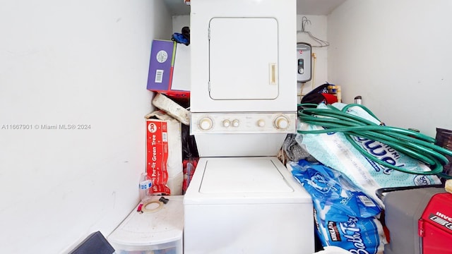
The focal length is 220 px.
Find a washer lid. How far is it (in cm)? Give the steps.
Pixel: (244, 182)
Opposite edges: (191, 180), (301, 185)
Size in the image = sqrt((301 - 191)^2 + (185 - 180)^2) = 110 px
Physical size: about 58.7 cm
Distance from the camera = focal length * physical size / size in the image = 220 * 58.7 / 110 = 117.4 cm
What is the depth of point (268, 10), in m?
1.317
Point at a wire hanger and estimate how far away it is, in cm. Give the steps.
Pixel: (310, 34)
Opposite edges: (301, 17), (323, 46)
Size in the image = sqrt((323 - 301)^2 + (46 - 17)^2) = 36 px
Physical size: about 33.4 cm
Distance from the camera = focal length * physical size / size in the image = 220 * 33.4 / 36 = 204.1 cm
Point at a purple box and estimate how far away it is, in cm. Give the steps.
Pixel: (164, 69)
Opposite edges: (159, 39), (169, 96)
Size in the image = sqrt((169 - 159)^2 + (96 - 39)^2) = 58 px
Physical size: about 40.7 cm
Distance from the camera = focal length * physical size / size in the image = 220 * 40.7 / 58 = 154.4 cm
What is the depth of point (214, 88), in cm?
132.2
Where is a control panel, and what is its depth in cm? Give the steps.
Pixel: (242, 123)
Opposite edges: (190, 123), (296, 122)
Size in the image = sqrt((296 - 190)^2 + (123 - 122)^2) = 106 px
Physical size: about 65.0 cm
Distance from the camera = focal length * physical size / size in the image = 220 * 65.0 / 106 = 134.9 cm
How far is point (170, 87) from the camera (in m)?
1.525
